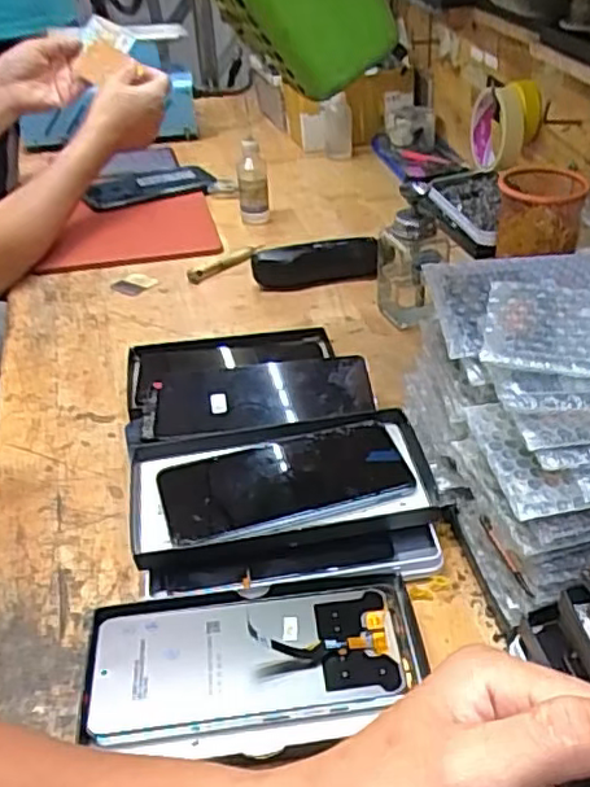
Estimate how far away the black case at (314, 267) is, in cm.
77.4
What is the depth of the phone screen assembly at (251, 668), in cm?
41.2
